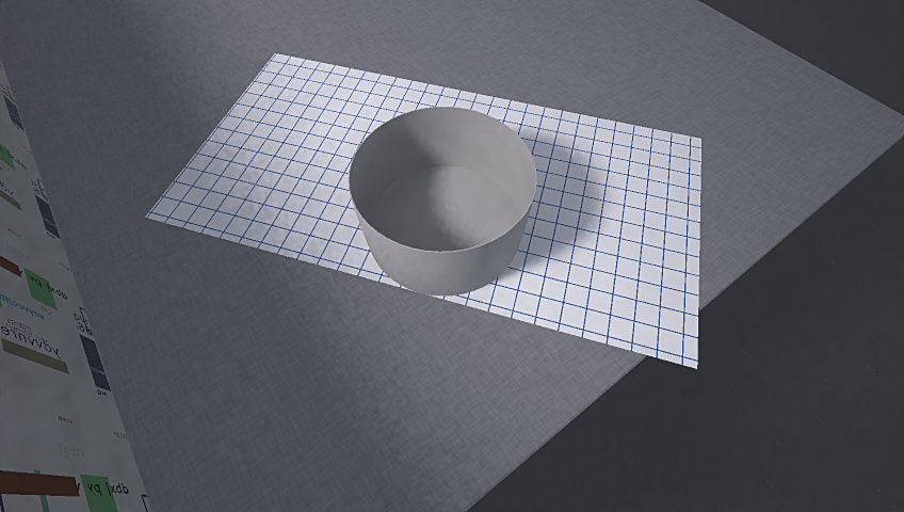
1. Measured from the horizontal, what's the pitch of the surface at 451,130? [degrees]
89
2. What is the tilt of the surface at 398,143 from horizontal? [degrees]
89
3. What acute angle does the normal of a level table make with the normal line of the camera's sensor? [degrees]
30
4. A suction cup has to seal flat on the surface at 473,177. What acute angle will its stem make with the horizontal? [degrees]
89
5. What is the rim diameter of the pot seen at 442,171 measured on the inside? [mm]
182
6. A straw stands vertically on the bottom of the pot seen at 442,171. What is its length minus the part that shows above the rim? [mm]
91
